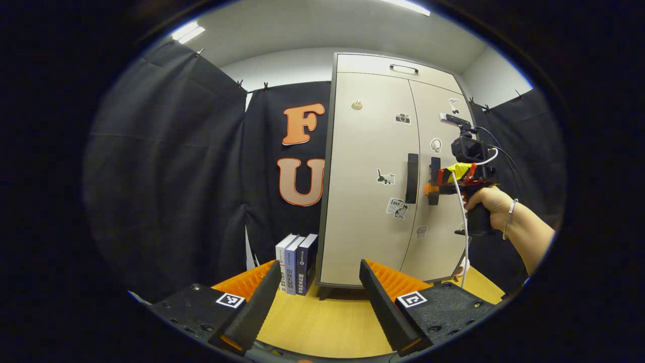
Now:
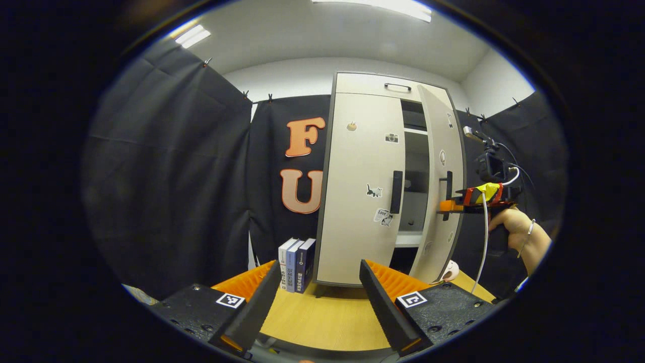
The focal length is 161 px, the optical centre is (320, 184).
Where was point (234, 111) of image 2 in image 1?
[227, 100]
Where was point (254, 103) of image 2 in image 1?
[249, 92]
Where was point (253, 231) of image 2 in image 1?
[250, 227]
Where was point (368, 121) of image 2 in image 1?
[374, 100]
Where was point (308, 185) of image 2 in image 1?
[307, 175]
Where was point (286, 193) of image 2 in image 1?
[284, 184]
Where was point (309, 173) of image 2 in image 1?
[308, 162]
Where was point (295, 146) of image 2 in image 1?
[292, 134]
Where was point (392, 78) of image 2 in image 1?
[397, 60]
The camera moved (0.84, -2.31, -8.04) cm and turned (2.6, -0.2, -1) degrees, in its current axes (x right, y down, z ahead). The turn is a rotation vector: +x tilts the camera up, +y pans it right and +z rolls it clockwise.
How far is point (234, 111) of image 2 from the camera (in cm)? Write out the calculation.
Same point in image 1: (227, 100)
Lens distortion: too large to triangulate
Depth by eye ~ 92.7 cm
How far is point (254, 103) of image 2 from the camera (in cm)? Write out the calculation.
Same point in image 1: (249, 92)
Lens distortion: too large to triangulate
Depth by eye ~ 118.6 cm
